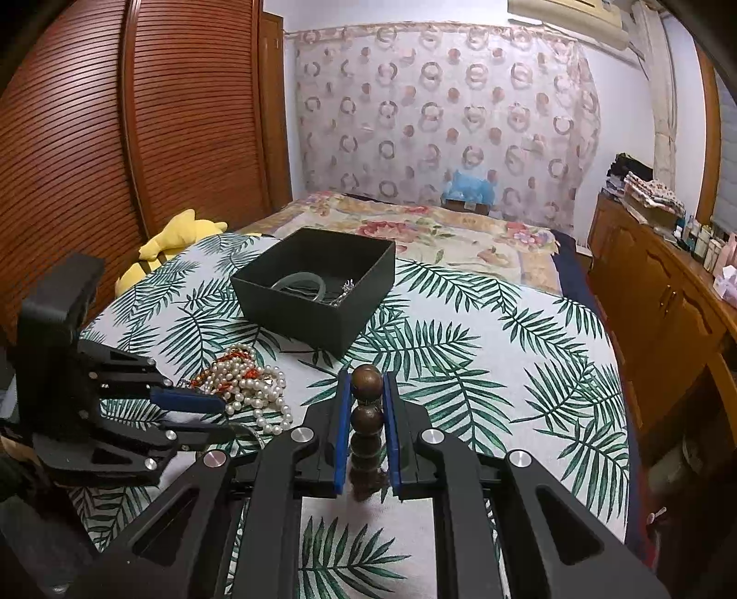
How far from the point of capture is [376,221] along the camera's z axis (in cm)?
129.0

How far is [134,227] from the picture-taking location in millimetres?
745

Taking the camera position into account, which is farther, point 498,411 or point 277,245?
point 277,245

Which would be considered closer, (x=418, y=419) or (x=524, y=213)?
(x=418, y=419)

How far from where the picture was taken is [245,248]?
1.457ft

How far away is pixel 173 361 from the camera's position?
24.7 cm

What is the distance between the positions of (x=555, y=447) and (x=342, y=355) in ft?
0.650

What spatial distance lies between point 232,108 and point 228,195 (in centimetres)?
43.5

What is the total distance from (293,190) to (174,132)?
170.8 centimetres

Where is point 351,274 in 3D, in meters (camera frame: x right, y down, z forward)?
(-0.019, -0.044, 0.344)

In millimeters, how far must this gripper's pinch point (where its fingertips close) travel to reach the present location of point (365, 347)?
132

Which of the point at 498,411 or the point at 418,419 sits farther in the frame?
the point at 498,411

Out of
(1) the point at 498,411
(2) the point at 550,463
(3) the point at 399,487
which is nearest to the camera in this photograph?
(3) the point at 399,487

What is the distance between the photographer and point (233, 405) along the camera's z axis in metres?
0.202

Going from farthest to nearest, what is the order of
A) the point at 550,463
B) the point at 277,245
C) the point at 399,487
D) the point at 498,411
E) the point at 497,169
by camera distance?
1. the point at 497,169
2. the point at 277,245
3. the point at 498,411
4. the point at 550,463
5. the point at 399,487

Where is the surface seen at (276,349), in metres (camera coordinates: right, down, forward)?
(-0.087, 0.036, 0.262)

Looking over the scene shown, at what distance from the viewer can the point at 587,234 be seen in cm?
159.8

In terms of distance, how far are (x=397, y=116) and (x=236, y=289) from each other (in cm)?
202.5

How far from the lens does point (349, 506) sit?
14.9cm

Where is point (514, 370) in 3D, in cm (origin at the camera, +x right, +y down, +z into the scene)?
(13.3, 5.3, 22.8)

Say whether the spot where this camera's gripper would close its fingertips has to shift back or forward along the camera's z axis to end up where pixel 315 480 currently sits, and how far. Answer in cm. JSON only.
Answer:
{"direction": "back", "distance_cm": 6.7}

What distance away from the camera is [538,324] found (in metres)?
0.273

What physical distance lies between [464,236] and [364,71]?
156.4 centimetres

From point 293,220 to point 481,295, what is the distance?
1.095 meters

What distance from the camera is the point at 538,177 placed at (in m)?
1.552

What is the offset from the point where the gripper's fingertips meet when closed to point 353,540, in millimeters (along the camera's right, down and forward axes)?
(-9, 102, 2)

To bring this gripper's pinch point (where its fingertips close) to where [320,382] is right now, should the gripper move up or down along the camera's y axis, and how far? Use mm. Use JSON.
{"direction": "down", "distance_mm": 23}
